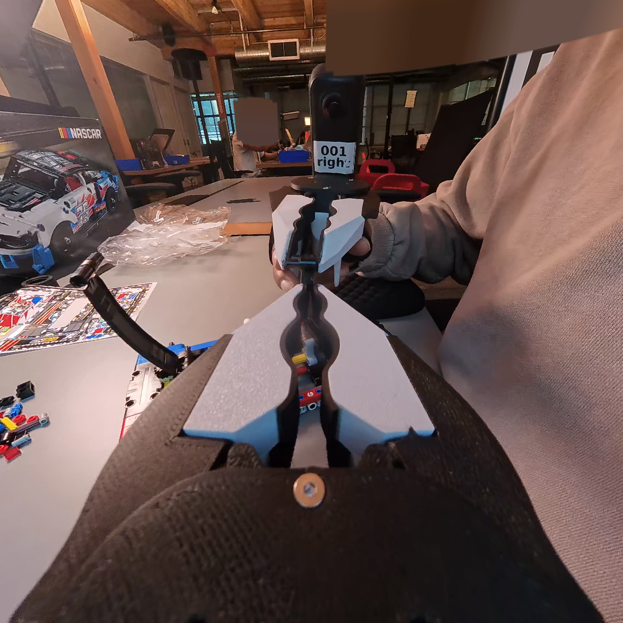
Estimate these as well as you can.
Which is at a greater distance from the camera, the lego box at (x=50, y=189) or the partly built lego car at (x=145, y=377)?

The lego box.

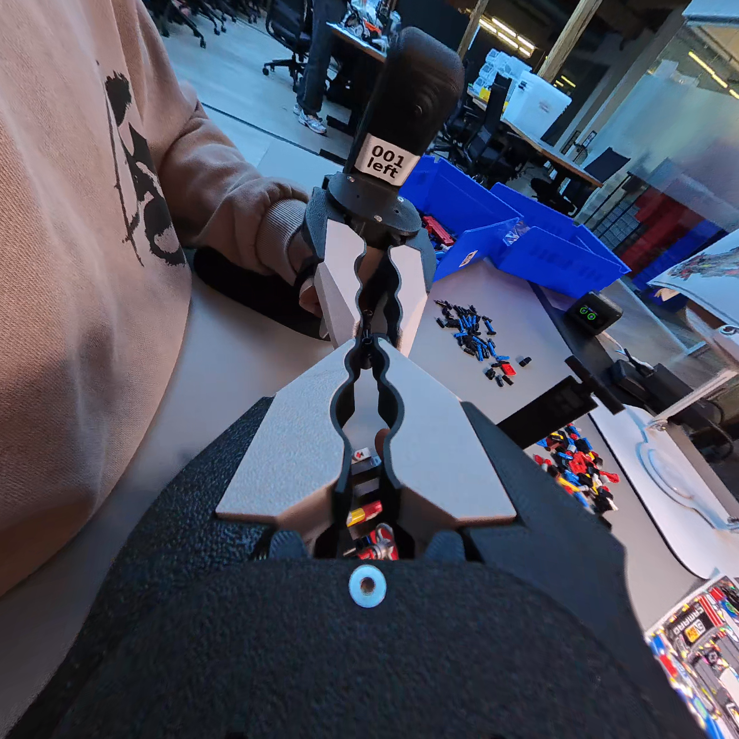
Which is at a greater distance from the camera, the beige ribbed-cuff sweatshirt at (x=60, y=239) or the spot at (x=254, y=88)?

The spot at (x=254, y=88).

